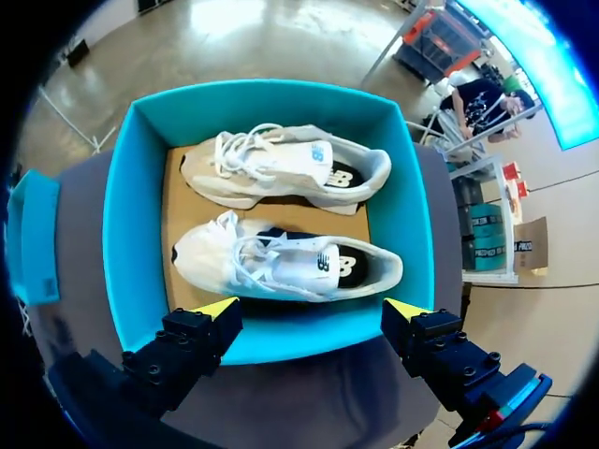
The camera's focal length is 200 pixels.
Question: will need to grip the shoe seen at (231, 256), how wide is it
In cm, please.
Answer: 7.6 cm.

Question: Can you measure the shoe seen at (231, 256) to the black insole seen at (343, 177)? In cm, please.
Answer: 19.5 cm.

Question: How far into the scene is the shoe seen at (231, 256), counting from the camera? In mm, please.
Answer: 196 mm.

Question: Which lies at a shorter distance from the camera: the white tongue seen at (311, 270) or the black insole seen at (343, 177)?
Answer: The white tongue.

